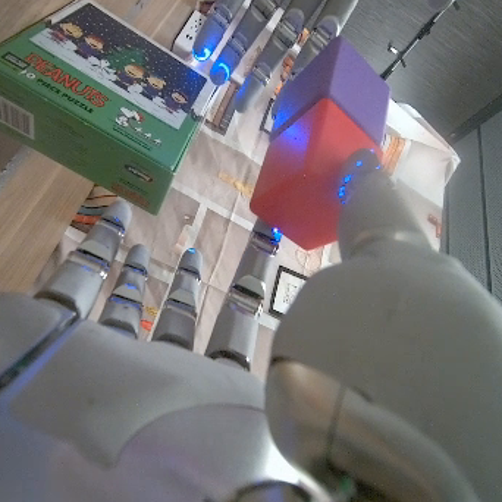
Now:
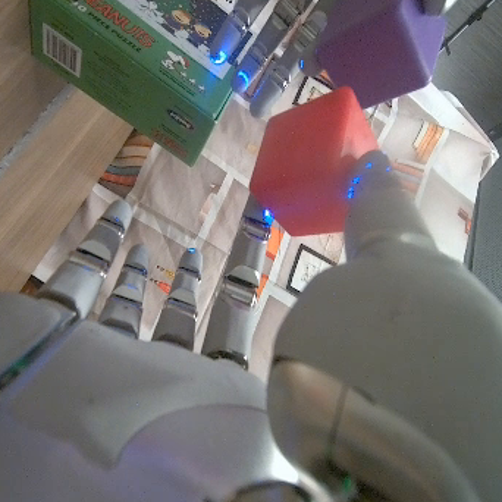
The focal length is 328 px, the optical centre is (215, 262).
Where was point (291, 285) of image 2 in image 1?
[273, 308]
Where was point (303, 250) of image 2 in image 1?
[282, 271]
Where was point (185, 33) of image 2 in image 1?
[139, 87]
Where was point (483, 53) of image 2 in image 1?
[436, 63]
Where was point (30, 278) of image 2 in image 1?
hidden
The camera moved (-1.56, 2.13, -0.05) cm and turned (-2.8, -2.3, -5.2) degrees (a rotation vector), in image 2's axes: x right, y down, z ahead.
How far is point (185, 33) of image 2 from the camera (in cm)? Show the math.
In image 1: (139, 87)
Lens distortion: small, but non-square pixels can throw off triangulation
Depth ≈ 27.9 cm
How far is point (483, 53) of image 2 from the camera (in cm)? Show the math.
In image 1: (436, 63)
Lens distortion: small, but non-square pixels can throw off triangulation
Depth ≈ 160.0 cm
